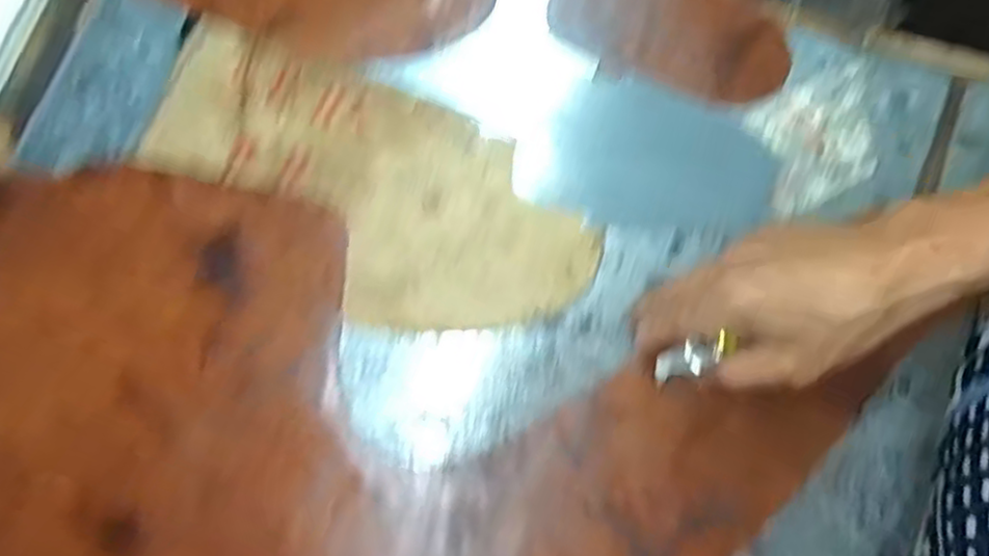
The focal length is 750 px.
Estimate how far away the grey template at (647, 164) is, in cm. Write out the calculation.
Opposite edges: (535, 133), (769, 215)
Real size ~ 16.4 cm
Apparent size = sqrt((769 - 535)**2 + (215 - 133)**2) = 248 px
Distance = focal length * real size / apparent size = 750 * 16.4 / 248 = 49.6 cm
